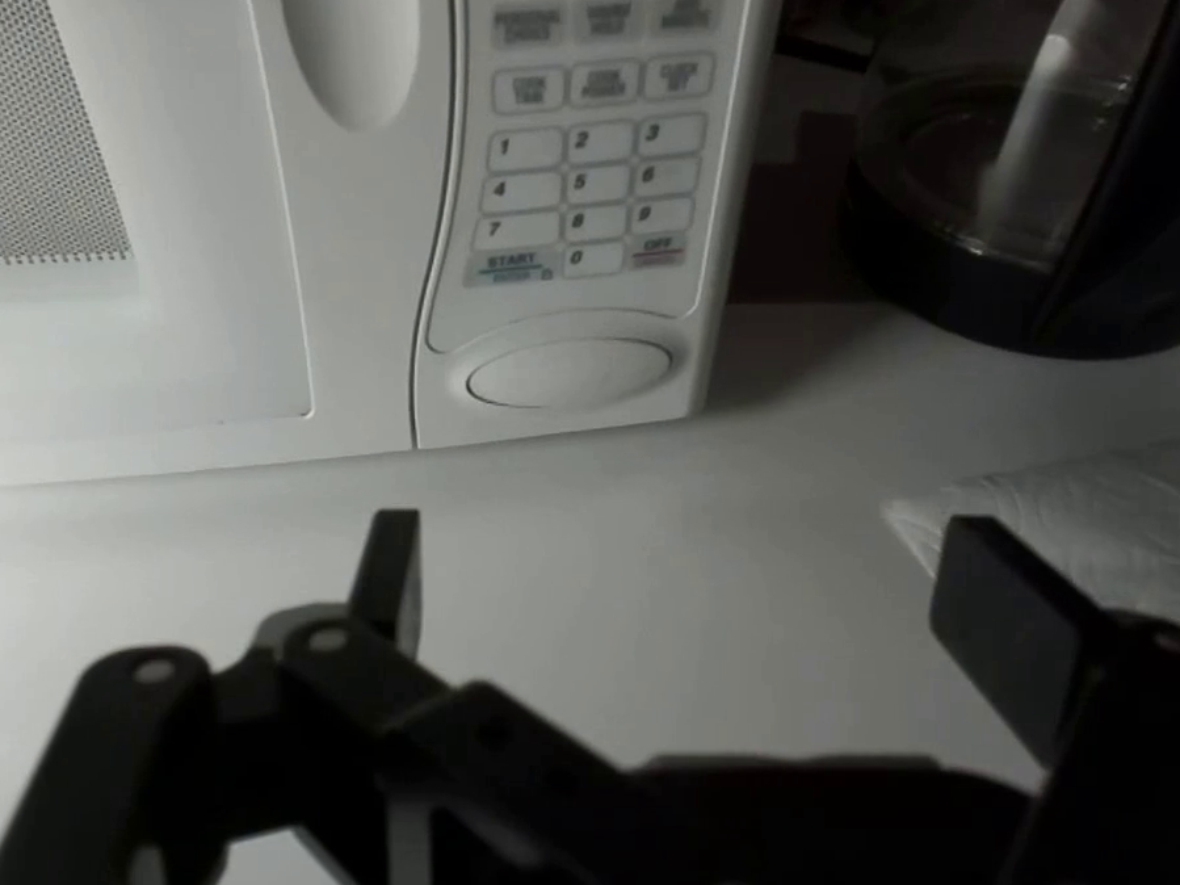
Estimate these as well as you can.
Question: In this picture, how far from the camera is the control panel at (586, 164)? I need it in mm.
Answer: That's 250 millimetres.

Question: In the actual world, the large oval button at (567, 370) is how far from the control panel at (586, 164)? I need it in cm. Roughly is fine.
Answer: Straight line: 7 centimetres.

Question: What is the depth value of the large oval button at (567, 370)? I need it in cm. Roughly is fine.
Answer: The large oval button at (567, 370) sits about 30 centimetres away.

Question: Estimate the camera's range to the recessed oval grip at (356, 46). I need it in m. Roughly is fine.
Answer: Maybe 0.22 metres.

